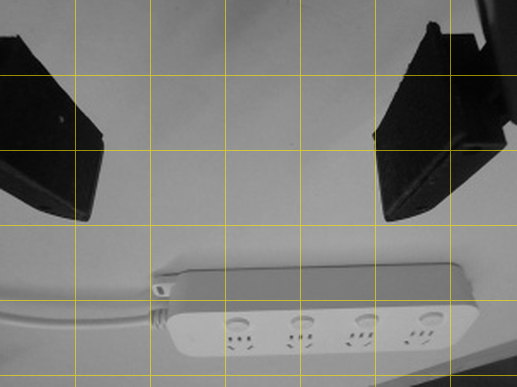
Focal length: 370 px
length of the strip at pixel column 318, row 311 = 19.6 cm
